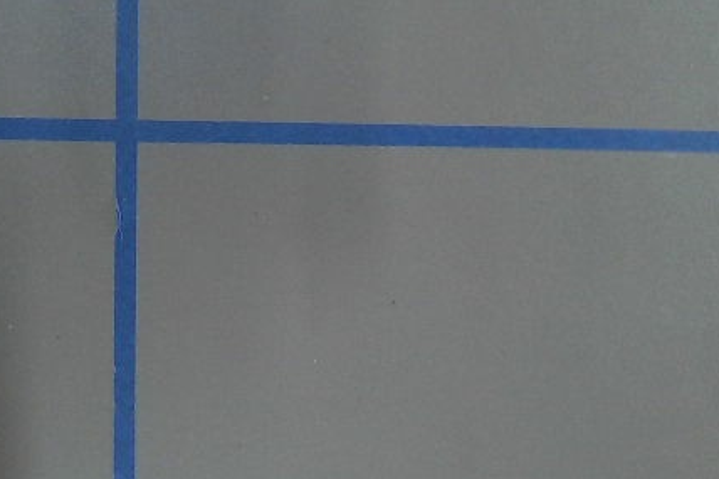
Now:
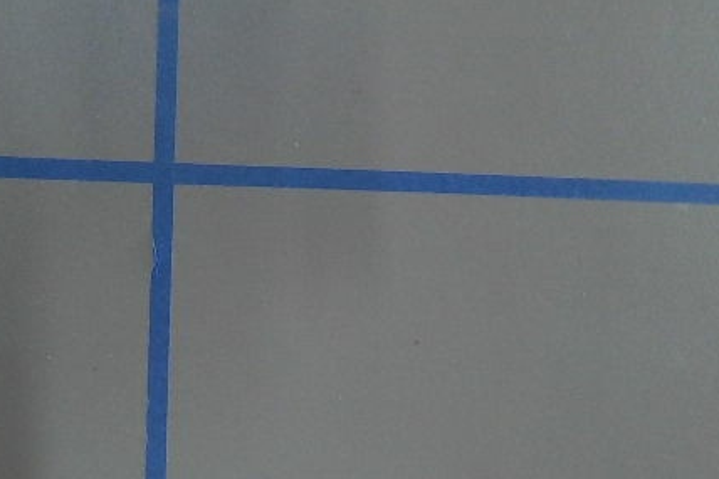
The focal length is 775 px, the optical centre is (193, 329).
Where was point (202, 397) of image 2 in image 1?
[172, 364]
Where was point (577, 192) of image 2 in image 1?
[559, 143]
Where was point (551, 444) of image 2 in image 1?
[535, 406]
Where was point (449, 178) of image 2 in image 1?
[426, 131]
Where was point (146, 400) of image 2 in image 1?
[114, 369]
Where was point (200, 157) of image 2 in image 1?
[165, 113]
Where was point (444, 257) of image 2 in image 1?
[421, 214]
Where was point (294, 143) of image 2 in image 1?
[263, 97]
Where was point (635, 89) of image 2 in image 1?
[619, 34]
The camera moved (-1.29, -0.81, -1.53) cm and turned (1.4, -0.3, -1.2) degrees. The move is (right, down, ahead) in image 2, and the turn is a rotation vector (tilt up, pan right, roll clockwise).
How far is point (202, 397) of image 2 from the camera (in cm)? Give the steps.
Match in image 1: (172, 364)
Lens distortion: small
Without the rotation = (172, 364) rotated by (-1.4, 0.3, 1.2) degrees = (175, 383)
Parallax in x = 175 − 202 = -27 px
Pixels from centre = 175 − 193 = -18 px
Depth = (focal length × move right − pixels from centre × move ahead) / parallax = (775 × (-1.29) − (-18) × (-1.53)) / (-27) = (-999.75 − 27.54) / (-27) = -1027.29 / (-27) = 38.0 cm
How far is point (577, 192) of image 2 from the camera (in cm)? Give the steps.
Match in image 1: (559, 143)
Lens distortion: small
Without the rotation = (559, 143) rotated by (-1.4, 0.3, 1.2) degrees = (566, 170)
Parallax in y = 170 − 192 = -22 px
Pixels from centre = 170 − 329 = -159 px
Depth = (focal length × move down − pixels from centre × move ahead) / parallax = (775 × (-0.81) − (-159) × (-1.53)) / (-22) = (-627.75 − 243.27) / (-22) = -871.02 / (-22) = 39.6 cm
